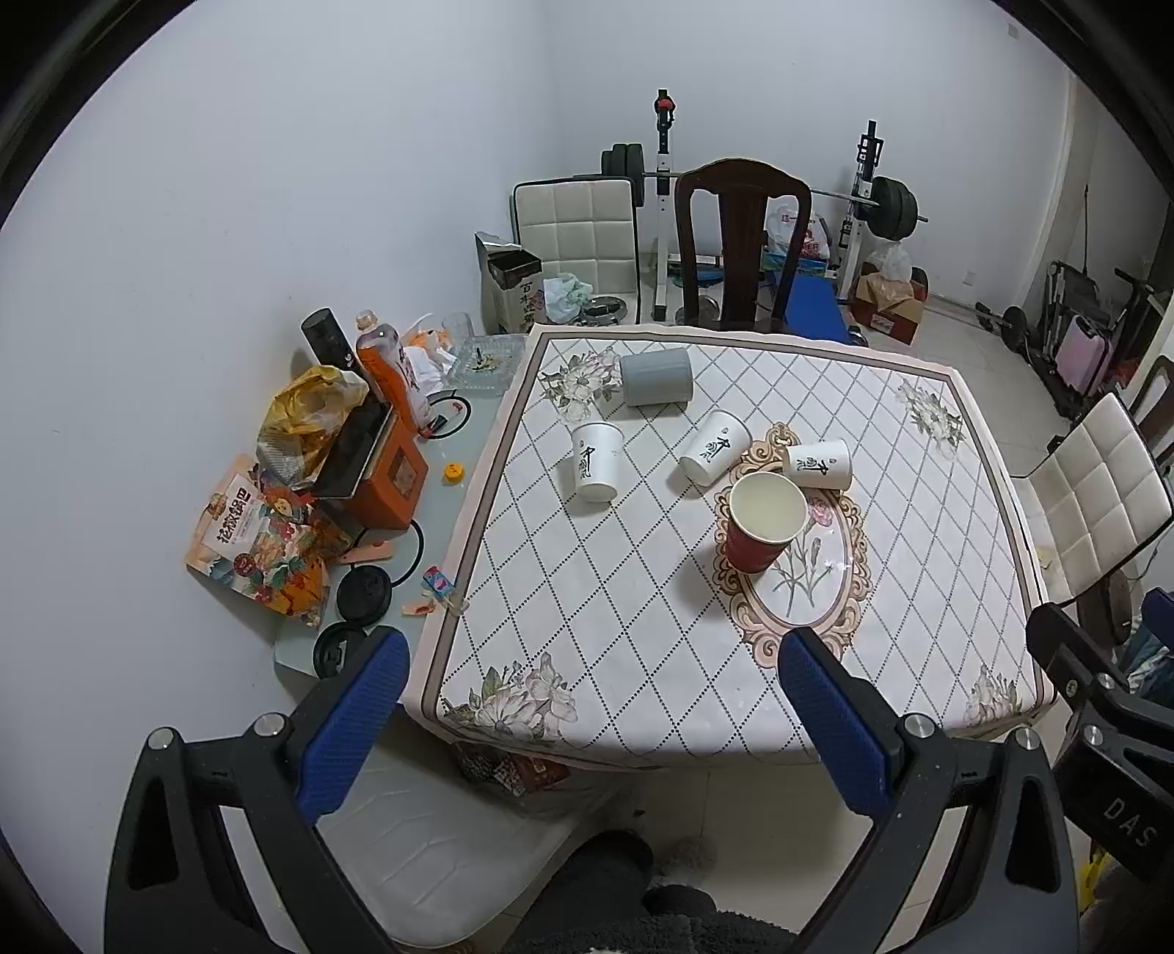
| distance from the padded white seat at (577, 223) to the white paper cup at (813, 465) (cm) | 120.5 |
| the grey cup at (654, 376) aperture needed (cm) | 10.4 |
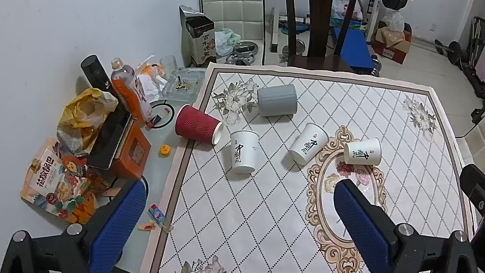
| distance from the padded white seat at (233, 2) to the white paper cup at (312, 140) (cm) | 113.3 |
| the white paper cup at (312, 140) aperture needed (cm) | 6.0 |
